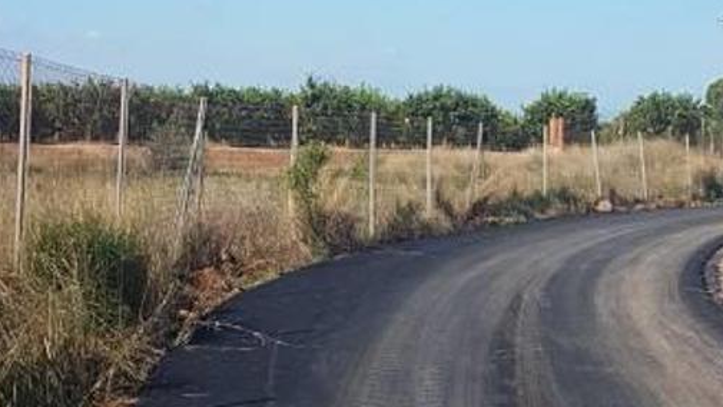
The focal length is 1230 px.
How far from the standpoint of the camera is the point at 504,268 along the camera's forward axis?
17562mm

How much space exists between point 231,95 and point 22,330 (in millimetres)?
58127

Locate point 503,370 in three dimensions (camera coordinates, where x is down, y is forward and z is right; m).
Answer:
(1.33, 9.79, 1.13)

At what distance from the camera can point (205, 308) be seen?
41.5 feet

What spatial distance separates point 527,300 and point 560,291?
1.02 m

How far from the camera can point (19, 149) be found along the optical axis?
10.3 m

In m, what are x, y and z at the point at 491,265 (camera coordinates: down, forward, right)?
(0.91, 17.90, 1.90)

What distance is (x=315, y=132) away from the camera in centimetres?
2351

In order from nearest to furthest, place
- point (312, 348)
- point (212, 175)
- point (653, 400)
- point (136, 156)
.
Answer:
1. point (653, 400)
2. point (312, 348)
3. point (136, 156)
4. point (212, 175)

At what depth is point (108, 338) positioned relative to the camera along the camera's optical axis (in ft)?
30.3

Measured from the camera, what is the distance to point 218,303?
13174 millimetres

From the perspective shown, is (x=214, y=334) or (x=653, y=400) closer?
(x=653, y=400)

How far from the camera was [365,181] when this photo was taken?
2255cm

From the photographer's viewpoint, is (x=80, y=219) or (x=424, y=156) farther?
(x=424, y=156)

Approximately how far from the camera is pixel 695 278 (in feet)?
55.7

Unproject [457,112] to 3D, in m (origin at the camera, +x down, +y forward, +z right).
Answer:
(-5.55, 75.10, 5.86)

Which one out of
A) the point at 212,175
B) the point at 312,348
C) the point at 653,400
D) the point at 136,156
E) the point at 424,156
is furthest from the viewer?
the point at 424,156

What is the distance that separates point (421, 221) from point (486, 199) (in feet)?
16.0

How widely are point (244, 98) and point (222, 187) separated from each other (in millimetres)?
49083

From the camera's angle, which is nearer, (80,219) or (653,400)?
(653,400)

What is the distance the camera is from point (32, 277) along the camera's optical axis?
369 inches

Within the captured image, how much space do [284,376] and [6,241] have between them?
2.42 metres

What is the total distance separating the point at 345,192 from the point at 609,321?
895 cm
